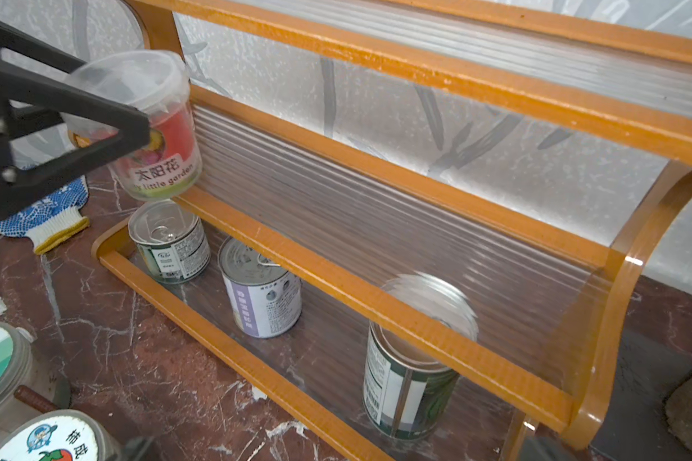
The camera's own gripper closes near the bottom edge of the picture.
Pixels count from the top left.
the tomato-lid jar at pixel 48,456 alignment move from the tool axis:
199 mm to the left; 153 mm down
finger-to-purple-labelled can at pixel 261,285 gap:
255 mm
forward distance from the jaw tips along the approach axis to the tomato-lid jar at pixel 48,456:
104 mm
